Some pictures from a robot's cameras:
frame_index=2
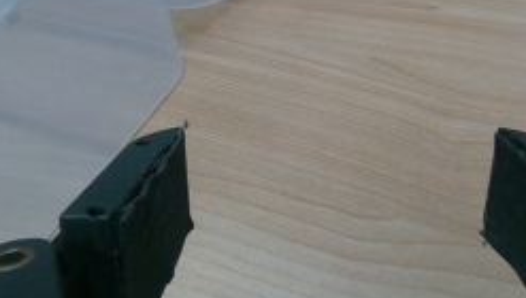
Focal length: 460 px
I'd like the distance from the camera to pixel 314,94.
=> 9.2 inches.
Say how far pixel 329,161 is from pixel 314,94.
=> 1.7 inches.
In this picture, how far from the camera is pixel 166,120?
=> 9.3 inches.
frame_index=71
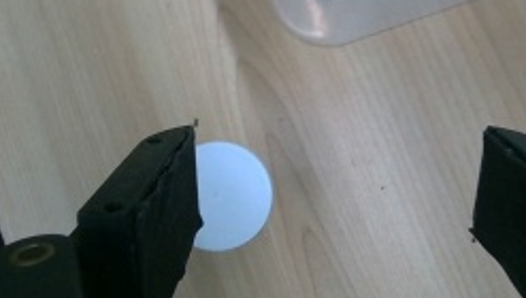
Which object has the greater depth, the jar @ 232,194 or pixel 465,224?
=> Pixel 465,224.
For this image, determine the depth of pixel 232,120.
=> 8.9 inches.
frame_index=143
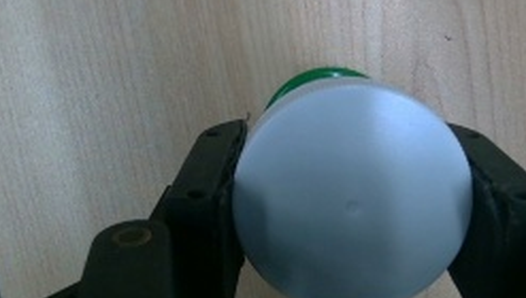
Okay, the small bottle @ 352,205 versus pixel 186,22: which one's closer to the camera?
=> The small bottle @ 352,205.
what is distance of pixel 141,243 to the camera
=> 2.6 inches.
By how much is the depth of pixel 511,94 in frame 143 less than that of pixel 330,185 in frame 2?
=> 2.9 inches.
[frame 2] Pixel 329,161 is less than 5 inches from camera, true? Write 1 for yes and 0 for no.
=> 0
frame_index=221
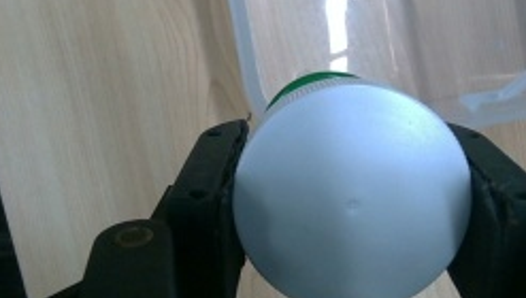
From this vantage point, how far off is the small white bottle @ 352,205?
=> 3.1 inches.
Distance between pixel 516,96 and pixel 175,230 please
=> 10.7 inches.
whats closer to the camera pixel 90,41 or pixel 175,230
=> Pixel 175,230.
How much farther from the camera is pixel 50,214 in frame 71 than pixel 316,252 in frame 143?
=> 6.2 inches.
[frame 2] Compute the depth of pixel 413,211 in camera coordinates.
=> 7.2 inches.
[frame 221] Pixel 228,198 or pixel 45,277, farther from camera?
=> Pixel 45,277.
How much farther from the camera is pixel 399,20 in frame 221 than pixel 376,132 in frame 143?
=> 8.1 inches.
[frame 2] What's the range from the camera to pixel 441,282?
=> 6.4 inches.
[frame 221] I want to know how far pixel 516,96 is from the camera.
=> 11.0 inches.
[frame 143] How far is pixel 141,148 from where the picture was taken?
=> 5.2 inches.
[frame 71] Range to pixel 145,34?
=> 9.0 inches.
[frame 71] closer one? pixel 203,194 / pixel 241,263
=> Pixel 203,194.
